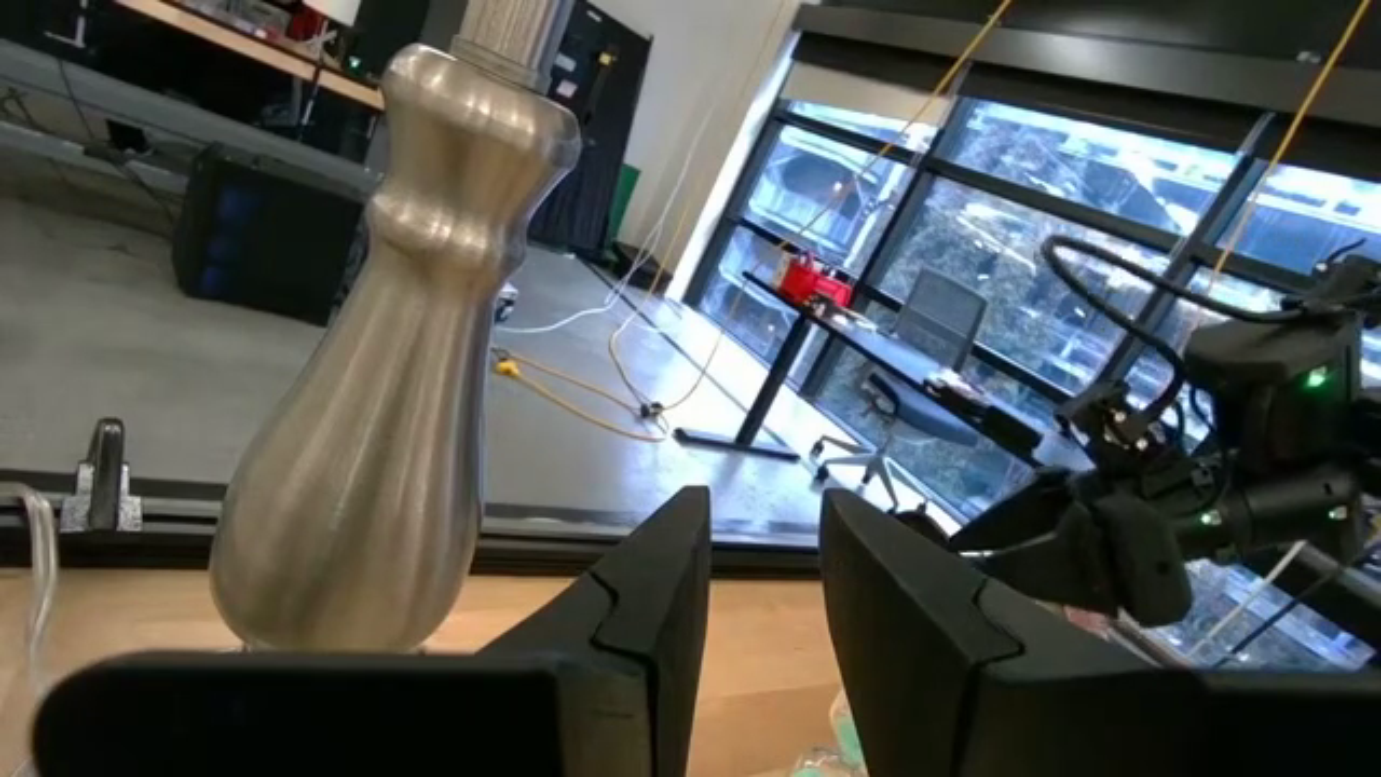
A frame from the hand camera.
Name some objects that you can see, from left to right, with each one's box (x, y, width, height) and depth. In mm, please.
1. black metal clamp: [60, 419, 82, 114], 292 mm
2. black speaker box: [173, 145, 190, 181], 2368 mm
3. silver metal lamp base: [211, 45, 369, 607], 160 mm
4. yellow extension cord: [494, 350, 175, 92], 3000 mm
5. black cabinet: [529, 0, 123, 259], 3034 mm
6. red toolbox: [779, 255, 73, 51], 2800 mm
7. black office chair: [811, 270, 175, 242], 3452 mm

